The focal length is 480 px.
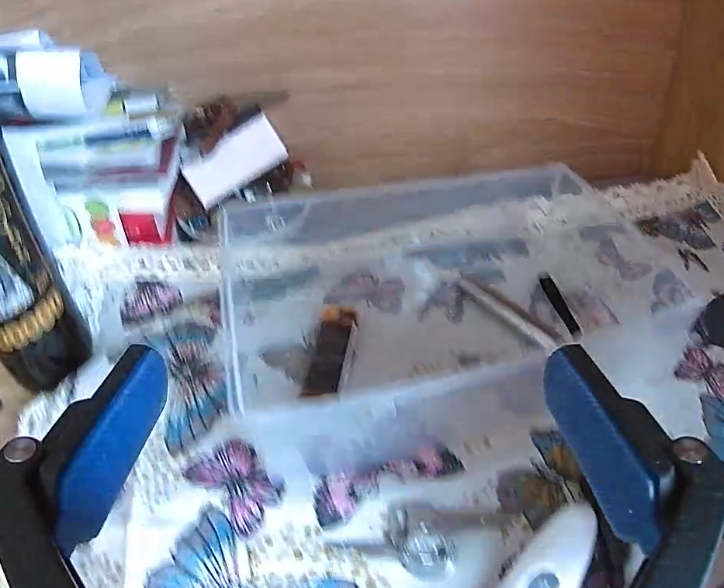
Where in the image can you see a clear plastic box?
[394,201]

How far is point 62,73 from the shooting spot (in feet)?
0.662

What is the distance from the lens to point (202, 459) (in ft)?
0.774

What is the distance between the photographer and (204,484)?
0.227 metres

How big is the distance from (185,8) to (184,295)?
0.702 feet

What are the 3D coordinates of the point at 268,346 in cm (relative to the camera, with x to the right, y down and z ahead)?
(-5.8, 3.4, 29.8)

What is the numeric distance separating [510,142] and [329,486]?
358 millimetres

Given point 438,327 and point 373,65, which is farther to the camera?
point 373,65

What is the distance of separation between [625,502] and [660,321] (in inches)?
7.57

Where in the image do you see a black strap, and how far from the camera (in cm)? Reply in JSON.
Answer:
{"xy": [559, 305], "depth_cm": 32.1}

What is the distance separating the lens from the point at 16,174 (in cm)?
21.4

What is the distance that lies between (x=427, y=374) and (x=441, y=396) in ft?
0.292

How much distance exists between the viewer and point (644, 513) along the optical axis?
6.3cm

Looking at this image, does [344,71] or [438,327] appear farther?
[344,71]

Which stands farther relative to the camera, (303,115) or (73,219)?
(303,115)

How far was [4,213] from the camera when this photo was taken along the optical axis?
0.640 ft

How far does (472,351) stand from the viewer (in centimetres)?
29.9

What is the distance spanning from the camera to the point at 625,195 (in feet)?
1.331

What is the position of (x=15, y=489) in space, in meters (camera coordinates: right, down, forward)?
(-0.056, 0.035, 0.059)
